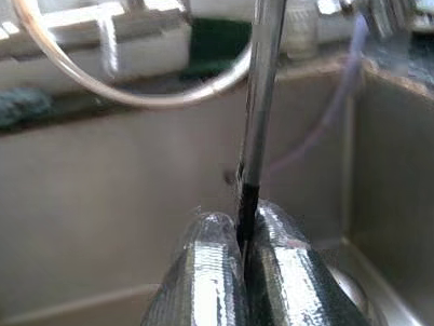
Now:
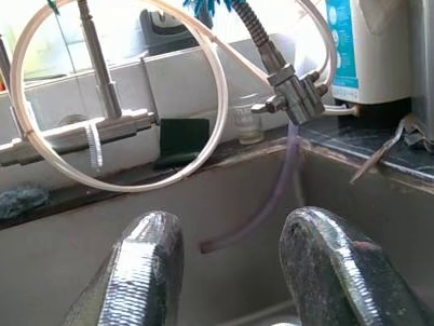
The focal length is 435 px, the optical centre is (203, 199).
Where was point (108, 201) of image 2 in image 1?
[122, 115]
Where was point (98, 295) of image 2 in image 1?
on the gripper
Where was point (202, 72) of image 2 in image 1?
out of view
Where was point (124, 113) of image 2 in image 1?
[149, 4]
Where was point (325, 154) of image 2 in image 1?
[397, 82]
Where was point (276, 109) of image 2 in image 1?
[355, 14]
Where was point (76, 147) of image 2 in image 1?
[85, 43]
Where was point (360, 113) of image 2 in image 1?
out of view
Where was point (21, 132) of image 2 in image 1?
[17, 18]
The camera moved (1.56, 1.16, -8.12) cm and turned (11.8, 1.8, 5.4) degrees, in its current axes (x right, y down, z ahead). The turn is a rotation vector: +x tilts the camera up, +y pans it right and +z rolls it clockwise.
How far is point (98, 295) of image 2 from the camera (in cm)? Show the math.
Match in image 1: it moves with the camera, so can't triangulate
Estimated depth ≈ 6.4 cm
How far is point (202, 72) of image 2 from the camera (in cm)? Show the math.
Match in image 1: out of view, so can't triangulate
Estimated depth ≈ 54.4 cm
